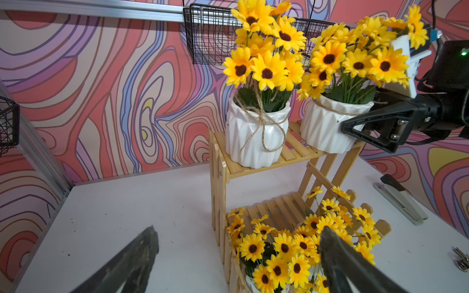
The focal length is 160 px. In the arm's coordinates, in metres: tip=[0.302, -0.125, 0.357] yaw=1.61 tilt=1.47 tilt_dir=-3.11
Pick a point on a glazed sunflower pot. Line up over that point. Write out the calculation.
Glazed sunflower pot: at (321, 133)
Going straight down, the gripper lands: below the picture
Offset right in the picture ≈ 0.142 m
Offset up in the picture ≈ 0.179 m
Picture right, in the arm's axes = (cos(yaw), sin(yaw)) = (cos(1.61), sin(1.61)) = (-0.039, 0.999)
Picture up, in the arm's axes = (-sin(yaw), cos(yaw)) = (-0.999, -0.039)
Move = offset right × picture right + offset up × picture up = 0.142 × (-0.039, 0.999) + 0.179 × (-0.999, -0.039) = (-0.184, 0.135) m
Goal = tip + move = (0.302, -0.125) + (-0.184, 0.135) = (0.118, 0.010) m
Length of the move = √((-0.184)² + 0.135²) = 0.228 m
Lined up before moving (within 0.02 m)? 0.228 ≥ 0.02, so no
